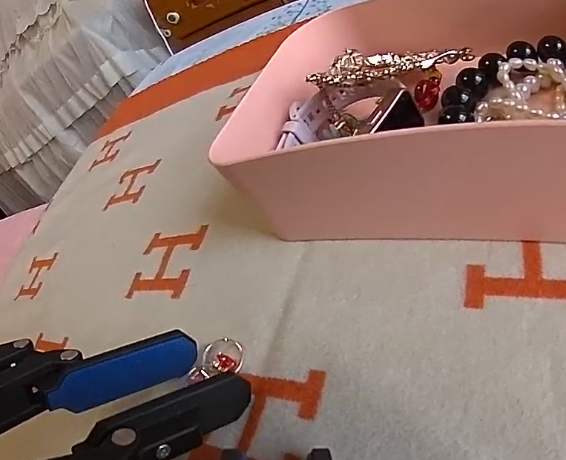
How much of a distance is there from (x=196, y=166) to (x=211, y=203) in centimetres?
5.1

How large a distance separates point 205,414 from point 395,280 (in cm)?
7.7

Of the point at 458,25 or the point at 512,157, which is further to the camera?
the point at 458,25

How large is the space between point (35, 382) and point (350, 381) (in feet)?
0.36

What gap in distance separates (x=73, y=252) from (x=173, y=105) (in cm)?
16.4

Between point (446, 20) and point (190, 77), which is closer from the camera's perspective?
point (446, 20)

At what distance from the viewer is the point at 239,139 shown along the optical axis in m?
0.19

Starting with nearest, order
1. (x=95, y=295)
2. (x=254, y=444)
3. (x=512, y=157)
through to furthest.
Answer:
1. (x=512, y=157)
2. (x=254, y=444)
3. (x=95, y=295)

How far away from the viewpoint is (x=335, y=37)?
0.772 ft

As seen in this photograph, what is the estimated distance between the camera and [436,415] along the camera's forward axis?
0.11m

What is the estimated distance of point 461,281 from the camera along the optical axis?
0.14 meters

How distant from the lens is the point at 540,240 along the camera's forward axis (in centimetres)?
13.1

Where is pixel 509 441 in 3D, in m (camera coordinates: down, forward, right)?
(0.051, 0.097, 0.060)

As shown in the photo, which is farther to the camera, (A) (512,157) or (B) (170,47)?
(B) (170,47)

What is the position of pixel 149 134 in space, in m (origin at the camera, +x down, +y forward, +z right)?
(-0.088, 0.384, -0.115)

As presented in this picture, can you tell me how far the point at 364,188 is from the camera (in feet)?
0.49

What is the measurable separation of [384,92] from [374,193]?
0.244ft

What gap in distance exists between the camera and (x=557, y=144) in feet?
0.33

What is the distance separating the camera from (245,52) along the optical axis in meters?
0.40

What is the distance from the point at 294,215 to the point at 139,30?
1.25 m

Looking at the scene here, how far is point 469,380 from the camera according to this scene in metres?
0.12

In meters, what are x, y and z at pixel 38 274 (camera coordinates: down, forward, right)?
(0.028, 0.336, -0.201)

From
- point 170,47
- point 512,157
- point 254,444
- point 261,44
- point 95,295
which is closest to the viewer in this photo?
point 512,157
